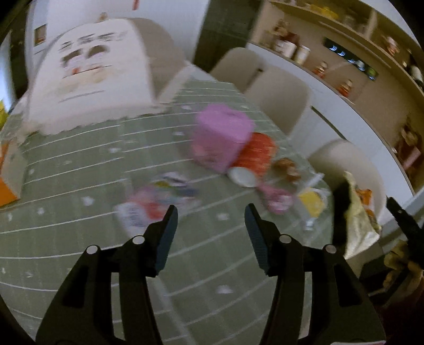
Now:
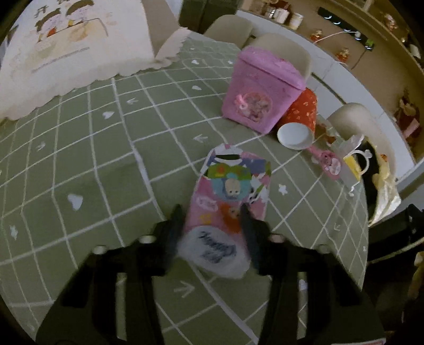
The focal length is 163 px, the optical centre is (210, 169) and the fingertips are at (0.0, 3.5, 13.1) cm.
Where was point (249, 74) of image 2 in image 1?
[201, 131]
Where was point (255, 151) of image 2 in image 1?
[206, 187]
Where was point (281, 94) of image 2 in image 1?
[224, 146]
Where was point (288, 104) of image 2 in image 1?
[232, 153]
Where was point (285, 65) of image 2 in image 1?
[231, 123]
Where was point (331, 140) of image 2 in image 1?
[295, 178]
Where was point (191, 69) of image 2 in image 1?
[181, 115]
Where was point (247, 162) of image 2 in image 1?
[196, 194]
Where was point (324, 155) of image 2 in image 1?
[273, 193]
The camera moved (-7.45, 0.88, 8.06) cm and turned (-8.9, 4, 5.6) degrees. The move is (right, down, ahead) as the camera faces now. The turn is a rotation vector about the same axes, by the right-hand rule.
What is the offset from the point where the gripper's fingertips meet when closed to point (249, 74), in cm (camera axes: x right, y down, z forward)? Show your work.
Match in image 1: (201, 131)
Lens distortion: too large to triangulate
Estimated depth ≈ 14.1 cm
Right of the camera ≈ 3.9 cm
Down from the camera ≈ -9.6 cm
From the fingertips = (right, down, depth) - fingertips = (3.9, -9.6, 14.1) - (0.0, 3.5, 13.1) = (3.9, -13.1, 1.0) cm
Between the fingers? no
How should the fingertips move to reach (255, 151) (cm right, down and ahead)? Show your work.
Match in image 1: (206, 187)
Lens distortion: small
With the camera's turn undone = (206, 187) rotated by (8.9, -4, -5.6) degrees = (195, 163)
Parallax in x = 195 - 255 = -60 px
Pixels from centre = 195 - 210 = -15 px
Depth = (focal length · move right - pixels from centre · move ahead) / parallax = (163 · (-7.45) - (-15) · 8.06) / (-60) = (-1214.35 - (-120.9)) / (-60) = -1093.45 / (-60) = 18.2 cm
Right of the camera ≈ 5.2 cm
Down from the camera ≈ -2.1 cm
From the fingertips = (right, down, depth) - fingertips = (5.2, -2.1, 18.2) - (0.0, 3.5, 13.1) = (5.2, -5.6, 5.1) cm
Between the fingers? no
